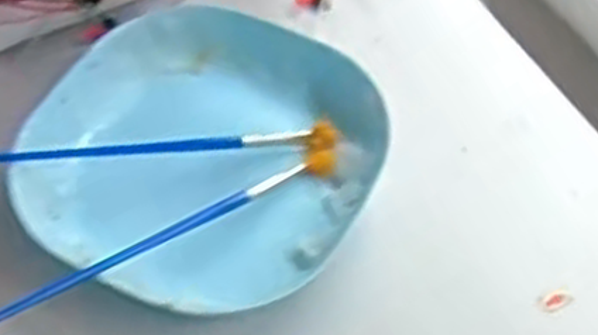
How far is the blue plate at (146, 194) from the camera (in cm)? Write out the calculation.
Endpoints: (57, 80), (349, 230)
Actual span ≈ 13.0 cm
Span in pixels = √((349 - 57)² + (230 - 80)²) = 328 px
Focal length ≈ 1000 px
Depth = focal length · actual span / span in pixels = 1000 · 13.0 / 328 = 39.6 cm
